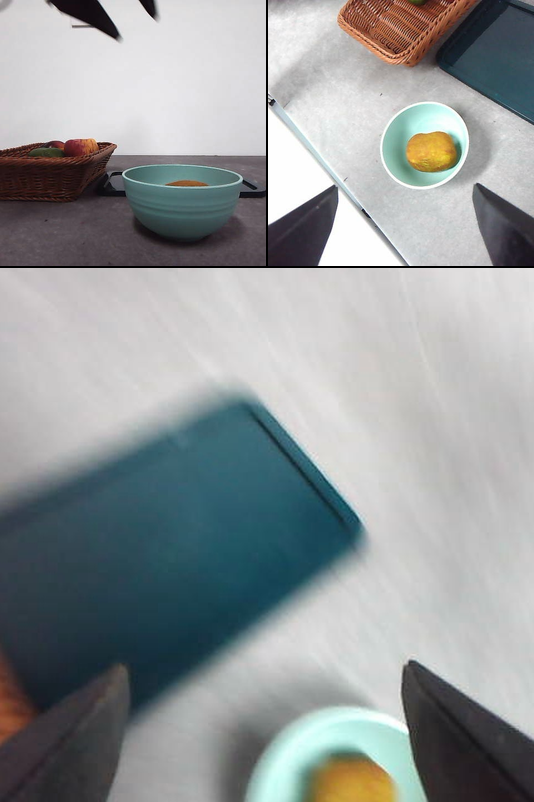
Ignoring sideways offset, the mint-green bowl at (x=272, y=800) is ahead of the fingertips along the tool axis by 0.161 metres.
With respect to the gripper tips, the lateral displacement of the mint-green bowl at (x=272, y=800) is 0.002 metres to the right.
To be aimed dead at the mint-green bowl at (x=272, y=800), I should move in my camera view down.
